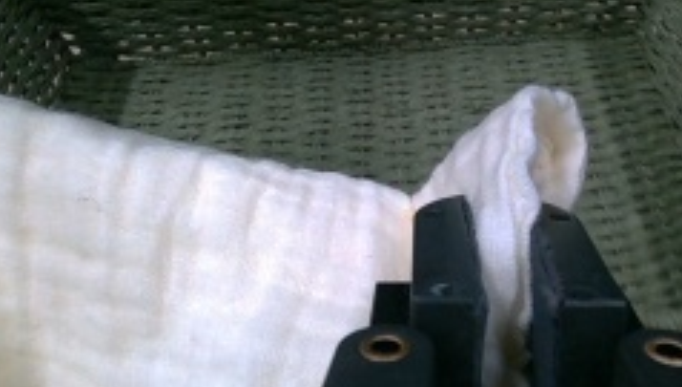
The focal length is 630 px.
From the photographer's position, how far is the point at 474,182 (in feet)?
0.322

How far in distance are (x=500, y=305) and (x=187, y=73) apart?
364 mm

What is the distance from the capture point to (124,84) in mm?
417

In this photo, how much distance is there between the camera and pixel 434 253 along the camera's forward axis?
8.2cm

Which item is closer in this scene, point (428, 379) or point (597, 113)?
point (428, 379)

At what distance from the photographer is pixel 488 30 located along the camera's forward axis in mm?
405

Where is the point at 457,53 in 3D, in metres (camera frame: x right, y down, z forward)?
(0.078, -0.094, 0.411)

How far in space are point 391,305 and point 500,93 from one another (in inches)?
12.90

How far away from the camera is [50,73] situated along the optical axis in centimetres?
39.9

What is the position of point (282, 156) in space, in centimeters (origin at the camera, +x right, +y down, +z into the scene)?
(-3.2, -2.1, 37.1)

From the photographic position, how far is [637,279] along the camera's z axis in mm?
298

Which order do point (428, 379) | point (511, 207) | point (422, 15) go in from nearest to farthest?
point (428, 379)
point (511, 207)
point (422, 15)

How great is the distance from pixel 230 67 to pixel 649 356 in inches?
15.16

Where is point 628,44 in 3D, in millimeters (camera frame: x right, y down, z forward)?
(194, -101, 399)

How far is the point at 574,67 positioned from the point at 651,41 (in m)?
0.050

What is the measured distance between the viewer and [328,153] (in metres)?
0.369

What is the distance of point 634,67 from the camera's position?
0.387 meters

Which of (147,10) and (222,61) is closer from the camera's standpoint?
(147,10)

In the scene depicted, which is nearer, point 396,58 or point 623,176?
point 623,176

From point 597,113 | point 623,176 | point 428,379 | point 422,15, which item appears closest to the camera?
point 428,379

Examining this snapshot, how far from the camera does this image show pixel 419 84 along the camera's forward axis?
1.299 feet

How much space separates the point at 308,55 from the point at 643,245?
0.793ft

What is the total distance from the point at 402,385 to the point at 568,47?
1.283 ft
